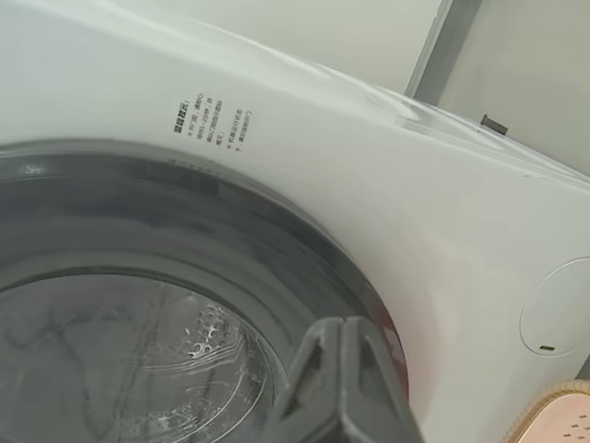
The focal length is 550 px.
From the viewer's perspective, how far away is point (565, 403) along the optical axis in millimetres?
408

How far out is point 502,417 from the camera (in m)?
0.529

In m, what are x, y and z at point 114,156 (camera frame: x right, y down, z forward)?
(-0.116, -0.040, 0.391)

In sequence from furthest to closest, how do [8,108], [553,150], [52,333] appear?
[553,150], [52,333], [8,108]

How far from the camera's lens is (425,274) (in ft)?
1.528

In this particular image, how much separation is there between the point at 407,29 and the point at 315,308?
0.680 meters

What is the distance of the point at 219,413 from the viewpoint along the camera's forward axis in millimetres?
528

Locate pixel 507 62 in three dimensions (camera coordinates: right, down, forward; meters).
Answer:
(0.349, -0.260, 0.936)

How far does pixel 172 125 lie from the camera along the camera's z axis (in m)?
0.405

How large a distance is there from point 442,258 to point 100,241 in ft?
0.865

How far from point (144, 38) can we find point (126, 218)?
11.5 centimetres

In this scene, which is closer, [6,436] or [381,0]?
[6,436]

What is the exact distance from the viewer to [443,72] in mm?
1082

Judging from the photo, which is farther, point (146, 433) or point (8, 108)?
point (146, 433)

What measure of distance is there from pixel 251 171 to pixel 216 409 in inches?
9.63

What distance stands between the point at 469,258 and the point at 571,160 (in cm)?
33.6

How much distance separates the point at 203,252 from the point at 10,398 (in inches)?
8.99

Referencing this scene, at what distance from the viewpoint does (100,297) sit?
0.451 metres

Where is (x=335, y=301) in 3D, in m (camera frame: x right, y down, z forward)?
(0.031, 0.062, 0.433)

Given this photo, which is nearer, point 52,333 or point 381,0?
point 52,333

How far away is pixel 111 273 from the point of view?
0.423 m

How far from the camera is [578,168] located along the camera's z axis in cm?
68.8

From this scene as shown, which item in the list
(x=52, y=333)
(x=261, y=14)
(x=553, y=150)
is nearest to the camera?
(x=52, y=333)
